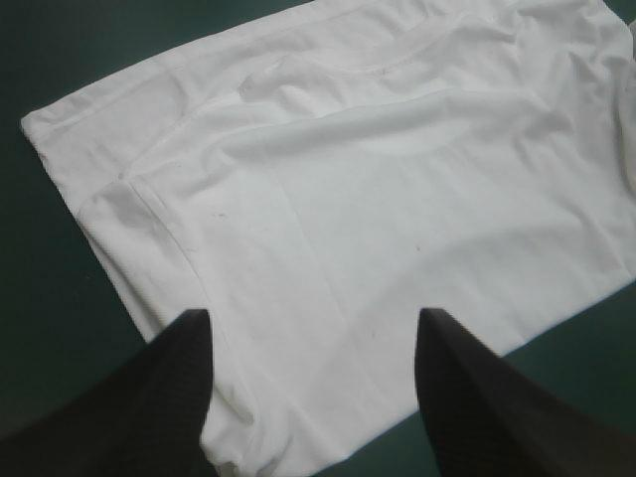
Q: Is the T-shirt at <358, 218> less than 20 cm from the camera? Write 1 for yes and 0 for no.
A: 0
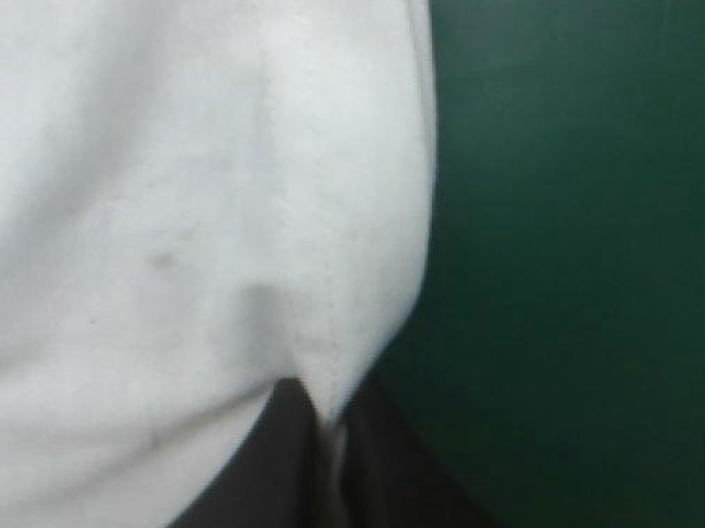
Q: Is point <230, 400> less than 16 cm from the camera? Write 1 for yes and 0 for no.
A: 1
